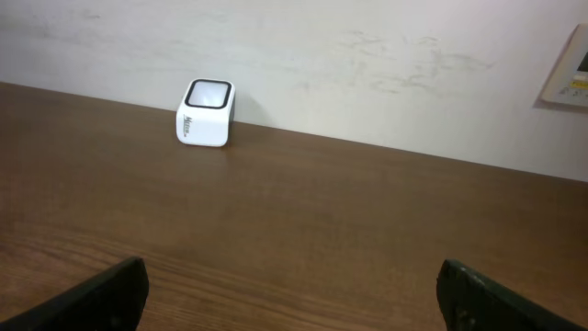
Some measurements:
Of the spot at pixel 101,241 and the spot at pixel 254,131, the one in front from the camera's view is the spot at pixel 101,241.
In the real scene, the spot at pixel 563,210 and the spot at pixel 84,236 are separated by 69.5cm, point to point.
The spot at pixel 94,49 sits 63.1cm from the camera.
